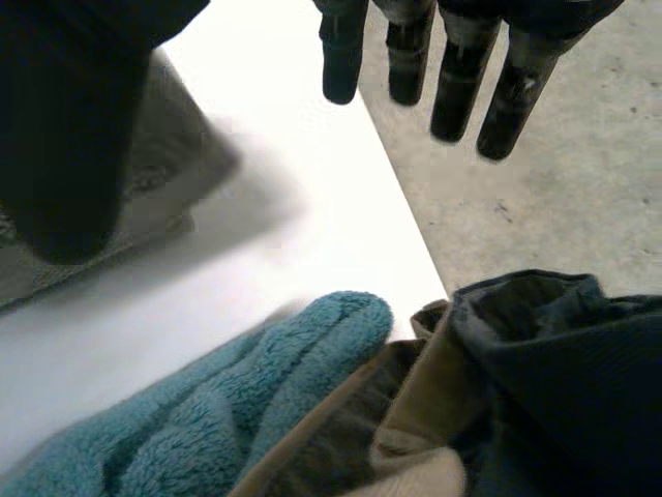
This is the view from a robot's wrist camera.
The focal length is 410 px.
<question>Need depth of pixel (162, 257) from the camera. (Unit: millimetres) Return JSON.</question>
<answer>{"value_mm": 188}</answer>
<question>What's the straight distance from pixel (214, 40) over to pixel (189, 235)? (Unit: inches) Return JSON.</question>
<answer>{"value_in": 5.9}</answer>
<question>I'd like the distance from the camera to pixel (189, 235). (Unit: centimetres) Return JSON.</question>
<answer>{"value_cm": 20.5}</answer>
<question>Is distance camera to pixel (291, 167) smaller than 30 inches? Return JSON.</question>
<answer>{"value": true}</answer>
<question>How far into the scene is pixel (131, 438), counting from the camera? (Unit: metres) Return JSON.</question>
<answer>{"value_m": 0.121}</answer>
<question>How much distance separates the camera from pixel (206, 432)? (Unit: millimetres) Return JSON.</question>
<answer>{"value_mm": 114}</answer>
